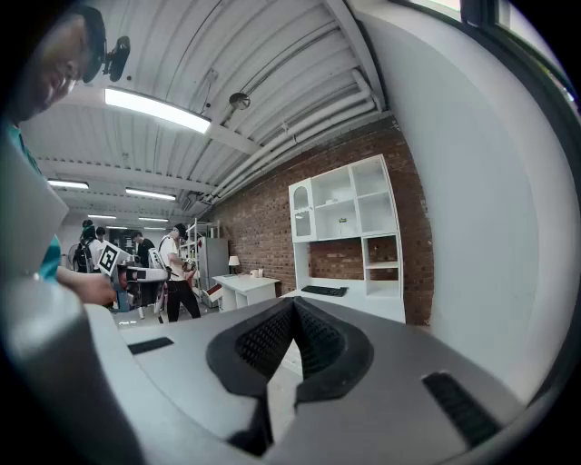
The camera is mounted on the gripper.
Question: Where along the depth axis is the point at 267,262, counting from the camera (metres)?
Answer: 2.17

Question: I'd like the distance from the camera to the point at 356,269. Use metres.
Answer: 1.33

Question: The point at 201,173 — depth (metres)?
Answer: 2.60

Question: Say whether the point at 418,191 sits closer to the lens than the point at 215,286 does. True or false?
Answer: true

